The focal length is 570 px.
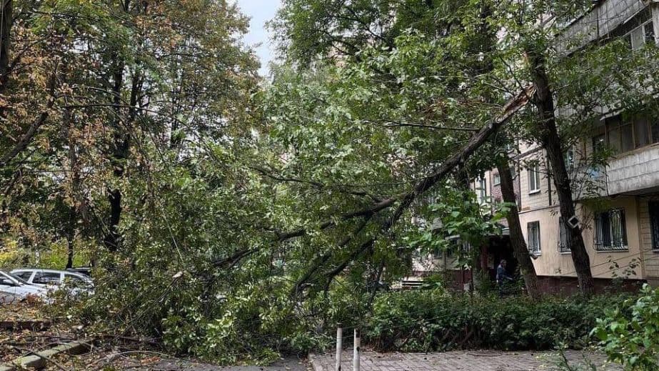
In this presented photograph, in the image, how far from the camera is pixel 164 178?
10.8 metres

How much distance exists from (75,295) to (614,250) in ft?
51.8

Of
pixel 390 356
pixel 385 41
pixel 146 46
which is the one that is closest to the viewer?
pixel 390 356

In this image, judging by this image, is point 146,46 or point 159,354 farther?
point 146,46

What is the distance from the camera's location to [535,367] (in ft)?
31.7

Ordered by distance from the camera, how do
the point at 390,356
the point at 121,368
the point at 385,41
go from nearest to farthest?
the point at 121,368 → the point at 390,356 → the point at 385,41

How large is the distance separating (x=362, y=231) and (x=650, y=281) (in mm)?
9821

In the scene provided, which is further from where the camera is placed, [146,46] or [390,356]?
[146,46]

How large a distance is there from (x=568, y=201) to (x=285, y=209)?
23.2 ft

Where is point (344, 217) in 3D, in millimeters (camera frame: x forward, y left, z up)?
(10992, -288, -618)

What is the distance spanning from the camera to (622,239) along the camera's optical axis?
1814cm

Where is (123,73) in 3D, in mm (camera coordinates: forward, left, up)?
(19672, 7074, 3832)

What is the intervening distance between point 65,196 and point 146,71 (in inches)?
229

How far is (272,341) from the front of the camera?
436 inches

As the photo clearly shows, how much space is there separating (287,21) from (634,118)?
11.4 metres

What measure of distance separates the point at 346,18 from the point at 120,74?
25.9 ft

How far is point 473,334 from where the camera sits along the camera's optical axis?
12.0 metres

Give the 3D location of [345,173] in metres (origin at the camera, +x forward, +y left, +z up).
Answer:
(10.57, -0.30, 0.22)

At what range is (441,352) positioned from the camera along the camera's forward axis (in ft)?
38.5

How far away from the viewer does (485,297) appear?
14242mm

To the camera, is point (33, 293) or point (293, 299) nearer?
point (293, 299)

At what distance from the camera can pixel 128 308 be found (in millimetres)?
11031

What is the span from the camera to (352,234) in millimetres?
11156
